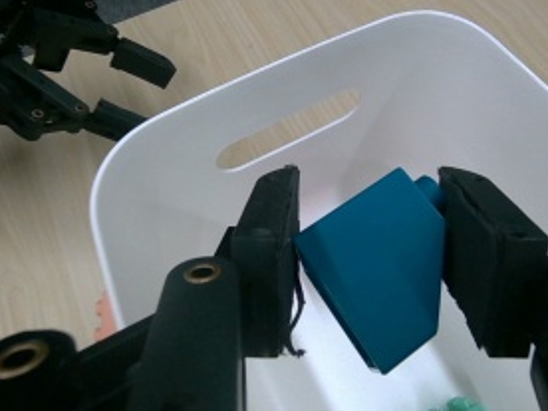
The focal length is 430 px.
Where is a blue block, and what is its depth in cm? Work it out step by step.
Pixel: (370, 247)
Edge pixels: (351, 198), (436, 325)
Apparent size = sqrt((436 - 351)^2 + (325 - 198)^2) = 153 px
True size: about 3.2 cm
Depth = focal length * true size / apparent size = 430 * 3.2 / 153 = 9.0 cm
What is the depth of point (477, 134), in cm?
22.6
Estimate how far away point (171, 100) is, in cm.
36.0
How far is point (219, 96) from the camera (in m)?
0.179
